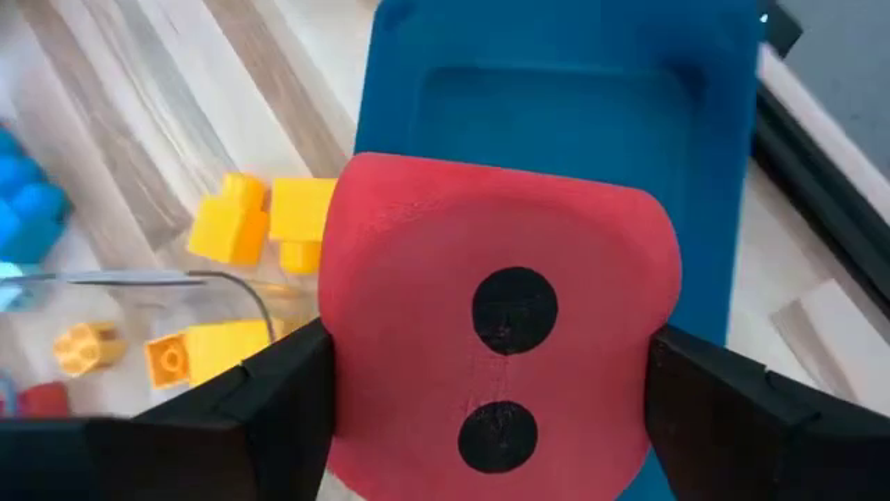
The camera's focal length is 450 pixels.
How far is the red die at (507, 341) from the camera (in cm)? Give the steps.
True span ≈ 6.6 cm
Endpoints: (322, 320), (645, 358)
Apparent span = √((645 − 322)² + (358 − 320)²) = 325 px
Depth = focal length × true span / apparent span = 450 × 6.6 / 325 = 9.1 cm
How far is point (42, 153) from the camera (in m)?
0.357
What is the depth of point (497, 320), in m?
0.088
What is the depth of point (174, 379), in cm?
29.3
